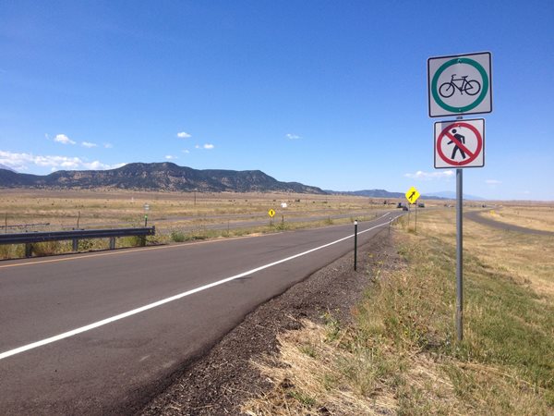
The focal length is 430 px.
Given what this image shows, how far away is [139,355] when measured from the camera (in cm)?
495

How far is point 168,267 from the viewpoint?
39.2ft

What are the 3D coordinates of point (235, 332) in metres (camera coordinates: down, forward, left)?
(1.72, 5.96, 0.57)

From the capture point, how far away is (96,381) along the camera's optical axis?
4180 mm

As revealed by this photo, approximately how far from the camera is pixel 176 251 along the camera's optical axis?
16.2 meters

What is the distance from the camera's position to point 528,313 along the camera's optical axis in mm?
9578

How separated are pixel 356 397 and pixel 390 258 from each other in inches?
526

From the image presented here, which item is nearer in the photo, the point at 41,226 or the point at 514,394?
the point at 514,394

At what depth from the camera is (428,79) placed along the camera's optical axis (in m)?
5.38

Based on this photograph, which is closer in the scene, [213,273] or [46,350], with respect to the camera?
[46,350]

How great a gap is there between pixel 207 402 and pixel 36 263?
34.9 feet

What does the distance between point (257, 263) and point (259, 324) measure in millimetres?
6994

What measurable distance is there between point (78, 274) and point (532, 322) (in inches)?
403

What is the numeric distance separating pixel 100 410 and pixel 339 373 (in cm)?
220

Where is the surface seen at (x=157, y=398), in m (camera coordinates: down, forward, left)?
(1.70, 3.84, 1.07)

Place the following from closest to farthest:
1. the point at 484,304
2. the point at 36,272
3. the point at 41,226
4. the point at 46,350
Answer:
the point at 46,350 < the point at 484,304 < the point at 36,272 < the point at 41,226

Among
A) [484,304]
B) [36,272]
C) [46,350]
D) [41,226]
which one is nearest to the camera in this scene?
[46,350]

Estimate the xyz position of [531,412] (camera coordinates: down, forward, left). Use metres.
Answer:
(1.74, 3.66, -2.17)

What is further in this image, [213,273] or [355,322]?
[213,273]

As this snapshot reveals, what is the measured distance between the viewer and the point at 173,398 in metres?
3.84

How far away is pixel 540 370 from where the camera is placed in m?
5.20

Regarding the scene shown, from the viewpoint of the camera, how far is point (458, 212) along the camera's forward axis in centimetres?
532

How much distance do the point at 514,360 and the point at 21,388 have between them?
5458 millimetres
